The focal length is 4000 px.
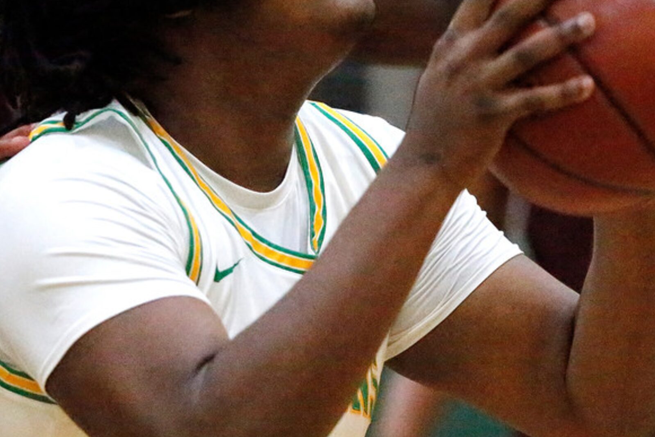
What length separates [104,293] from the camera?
15.5 ft

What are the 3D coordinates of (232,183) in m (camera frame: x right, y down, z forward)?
(-0.13, -0.05, 5.41)

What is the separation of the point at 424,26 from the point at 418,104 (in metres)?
1.83

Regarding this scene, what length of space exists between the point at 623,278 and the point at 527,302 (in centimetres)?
41

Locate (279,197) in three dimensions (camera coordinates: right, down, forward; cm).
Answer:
(-7, -3, 551)

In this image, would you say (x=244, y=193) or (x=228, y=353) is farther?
(x=244, y=193)

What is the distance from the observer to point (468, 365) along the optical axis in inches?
230

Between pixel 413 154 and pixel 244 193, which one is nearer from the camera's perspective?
pixel 413 154

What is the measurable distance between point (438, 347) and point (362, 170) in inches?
11.1

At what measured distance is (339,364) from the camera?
14.8 feet

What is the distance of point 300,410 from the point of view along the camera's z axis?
4490 millimetres

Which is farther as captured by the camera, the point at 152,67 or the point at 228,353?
the point at 152,67

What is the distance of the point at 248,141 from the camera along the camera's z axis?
17.9ft

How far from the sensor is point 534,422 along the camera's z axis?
19.0ft

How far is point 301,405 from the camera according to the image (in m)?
4.48

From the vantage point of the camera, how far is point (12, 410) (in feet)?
16.7

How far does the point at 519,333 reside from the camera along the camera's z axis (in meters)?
5.76

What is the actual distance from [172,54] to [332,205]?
0.41 meters

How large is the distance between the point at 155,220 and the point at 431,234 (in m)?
0.53

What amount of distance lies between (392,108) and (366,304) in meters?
7.19

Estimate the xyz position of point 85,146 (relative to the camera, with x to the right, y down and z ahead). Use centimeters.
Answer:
(-31, -9, 511)
